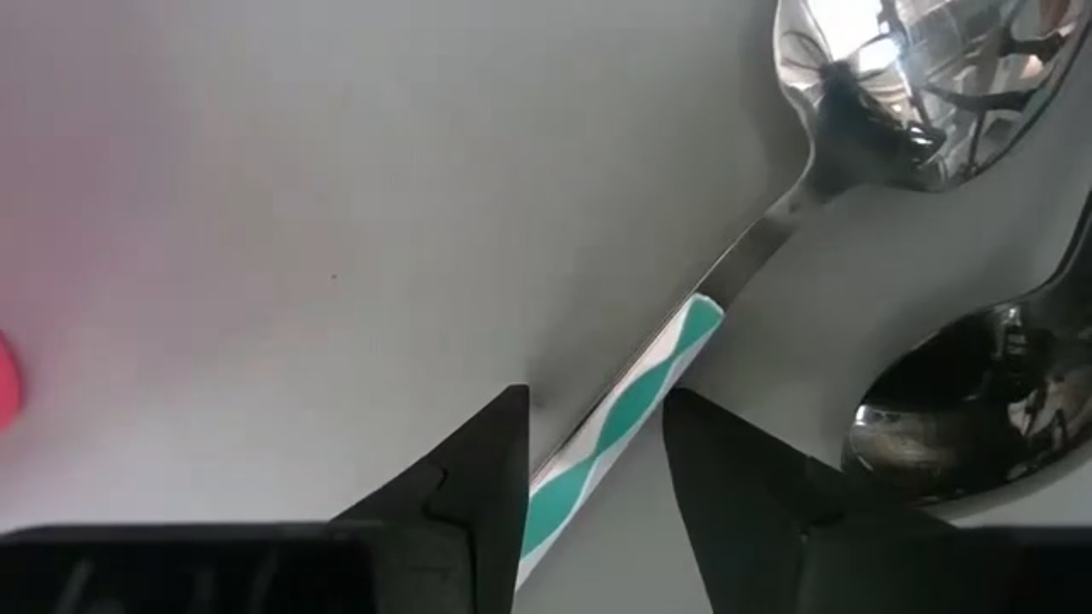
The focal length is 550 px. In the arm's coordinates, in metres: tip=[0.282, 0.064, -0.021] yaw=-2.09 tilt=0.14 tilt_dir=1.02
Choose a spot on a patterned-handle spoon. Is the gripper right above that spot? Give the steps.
Patterned-handle spoon: at (683, 350)
Spot straight below the gripper: (602, 408)
Gap right in the picture ≈ 0.013 m
Gap up in the picture ≈ 0.021 m
Picture right, in the arm's axes = (cos(yaw), sin(yaw)) = (cos(-2.09), sin(-2.09)) = (-0.496, -0.868)
Picture up, in the arm's axes = (-sin(yaw), cos(yaw)) = (0.868, -0.496)
Move = gap right · picture right + gap up · picture up = 0.013 · (-0.496, -0.868) + 0.021 · (0.868, -0.496) = (0.012, -0.022) m
New position = tip + move = (0.282, 0.064) + (0.012, -0.022) = (0.294, 0.042) m
Distance to move = √(0.012² + (-0.022)²) = 0.025 m
Lined up (within 0.02 m)? 0.025 ≥ 0.02, so no
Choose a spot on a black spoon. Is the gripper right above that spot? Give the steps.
Black spoon: at (956, 418)
Spot straight below the gripper: (602, 408)
Gap right in the picture ≈ 0.056 m
Gap up in the picture ≈ 0.010 m
Picture right, in the arm's axes = (cos(yaw), sin(yaw)) = (cos(-2.09), sin(-2.09)) = (-0.496, -0.868)
Picture up, in the arm's axes = (-sin(yaw), cos(yaw)) = (0.868, -0.496)
Move = gap right · picture right + gap up · picture up = 0.056 · (-0.496, -0.868) + 0.010 · (0.868, -0.496) = (-0.019, -0.054) m
New position = tip + move = (0.282, 0.064) + (-0.019, -0.054) = (0.263, 0.010) m
Distance to move = √((-0.019)² + (-0.054)²) = 0.057 m
Lined up (within 0.02 m)? 0.057 ≥ 0.02, so no
